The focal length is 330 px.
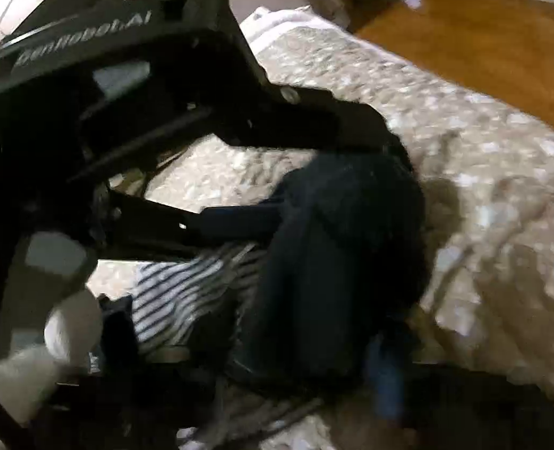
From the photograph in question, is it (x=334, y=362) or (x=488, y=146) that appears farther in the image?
(x=488, y=146)

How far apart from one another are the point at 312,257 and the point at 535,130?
0.126 m

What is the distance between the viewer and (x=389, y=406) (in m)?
0.076

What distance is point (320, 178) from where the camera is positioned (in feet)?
0.364

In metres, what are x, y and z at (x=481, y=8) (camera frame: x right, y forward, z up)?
(0.969, 1.081, 1.027)

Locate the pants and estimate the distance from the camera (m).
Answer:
(339, 265), 0.103 m

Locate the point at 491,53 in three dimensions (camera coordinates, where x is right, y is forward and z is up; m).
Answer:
(0.787, 0.896, 0.627)

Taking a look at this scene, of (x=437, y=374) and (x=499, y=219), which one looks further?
(x=499, y=219)

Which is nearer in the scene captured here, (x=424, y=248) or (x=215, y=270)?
(x=424, y=248)

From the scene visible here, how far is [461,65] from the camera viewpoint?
98.1 cm

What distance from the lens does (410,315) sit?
0.352ft

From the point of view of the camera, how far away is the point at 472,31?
3.407 feet

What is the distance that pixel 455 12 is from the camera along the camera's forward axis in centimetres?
120.6

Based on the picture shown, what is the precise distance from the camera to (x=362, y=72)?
243mm

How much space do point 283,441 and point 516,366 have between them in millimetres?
89

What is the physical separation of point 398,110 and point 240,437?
0.637 ft

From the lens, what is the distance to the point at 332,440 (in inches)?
3.88

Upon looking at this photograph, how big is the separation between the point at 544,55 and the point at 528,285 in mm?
1165
